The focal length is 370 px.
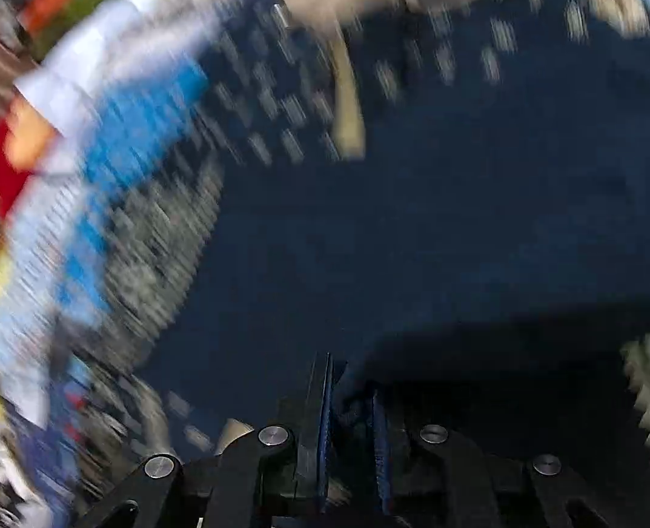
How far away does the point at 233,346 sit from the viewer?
17.8 centimetres

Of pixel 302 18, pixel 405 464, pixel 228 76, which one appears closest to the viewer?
pixel 405 464

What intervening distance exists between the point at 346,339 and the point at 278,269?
56 mm

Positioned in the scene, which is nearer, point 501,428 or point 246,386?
point 501,428

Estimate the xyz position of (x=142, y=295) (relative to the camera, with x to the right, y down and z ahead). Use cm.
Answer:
(-13.0, 2.2, 24.1)

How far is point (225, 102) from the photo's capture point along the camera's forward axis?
0.769 ft

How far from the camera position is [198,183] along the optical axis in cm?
24.2

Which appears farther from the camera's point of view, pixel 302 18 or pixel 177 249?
pixel 177 249

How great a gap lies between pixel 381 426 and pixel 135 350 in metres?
0.21

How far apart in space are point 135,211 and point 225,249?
125 mm

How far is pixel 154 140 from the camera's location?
307 millimetres

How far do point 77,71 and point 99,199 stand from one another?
32.7cm

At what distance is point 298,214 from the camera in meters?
0.18

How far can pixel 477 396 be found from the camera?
4.15 inches

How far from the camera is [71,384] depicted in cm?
27.6

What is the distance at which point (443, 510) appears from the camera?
5.5 centimetres

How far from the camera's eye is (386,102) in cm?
15.8

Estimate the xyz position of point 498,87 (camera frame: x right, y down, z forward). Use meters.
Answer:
(0.072, -0.075, 0.131)

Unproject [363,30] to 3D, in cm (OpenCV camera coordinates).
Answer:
(1.6, -10.6, 14.4)

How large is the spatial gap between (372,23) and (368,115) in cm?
4.6

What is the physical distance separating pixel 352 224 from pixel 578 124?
100 mm

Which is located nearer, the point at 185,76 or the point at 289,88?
the point at 289,88

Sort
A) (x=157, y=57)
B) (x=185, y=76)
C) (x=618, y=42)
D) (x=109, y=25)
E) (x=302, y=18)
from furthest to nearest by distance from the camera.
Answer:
(x=109, y=25)
(x=157, y=57)
(x=185, y=76)
(x=302, y=18)
(x=618, y=42)
